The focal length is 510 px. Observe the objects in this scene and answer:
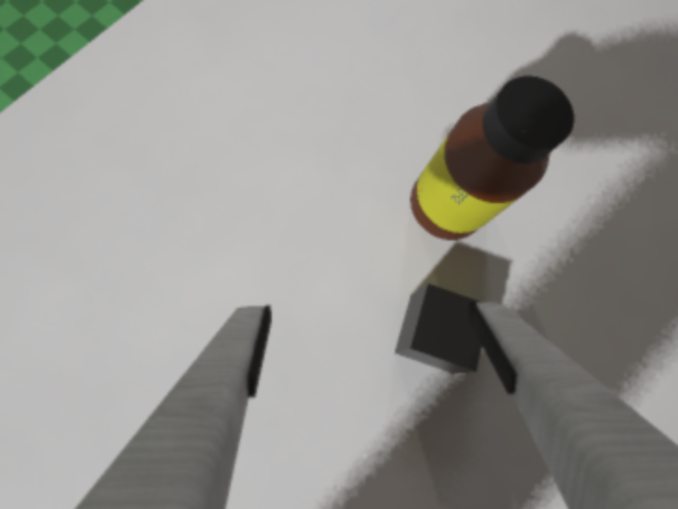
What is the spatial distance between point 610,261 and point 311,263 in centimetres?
16.4

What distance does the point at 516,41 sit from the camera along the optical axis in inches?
12.36

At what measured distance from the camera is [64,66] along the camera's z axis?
0.273 meters

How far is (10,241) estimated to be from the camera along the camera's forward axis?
0.811ft

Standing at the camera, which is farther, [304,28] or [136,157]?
[304,28]

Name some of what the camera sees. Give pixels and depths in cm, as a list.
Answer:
- block [440,330]: 23.1 cm
- bottle [492,157]: 19.9 cm

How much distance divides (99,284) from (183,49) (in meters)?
0.138

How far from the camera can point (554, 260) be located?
281 millimetres

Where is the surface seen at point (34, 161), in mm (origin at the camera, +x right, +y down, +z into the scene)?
(-155, -47, 258)

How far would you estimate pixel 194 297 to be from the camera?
9.91 inches

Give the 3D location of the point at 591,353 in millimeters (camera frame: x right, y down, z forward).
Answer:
(131, 51, 270)

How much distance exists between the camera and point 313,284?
261mm

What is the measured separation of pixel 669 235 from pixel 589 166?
0.058 meters

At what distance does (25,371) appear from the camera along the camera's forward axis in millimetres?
234

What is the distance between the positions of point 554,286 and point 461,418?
8.7 centimetres

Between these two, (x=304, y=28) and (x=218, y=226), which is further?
(x=304, y=28)

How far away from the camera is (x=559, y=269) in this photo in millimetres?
280
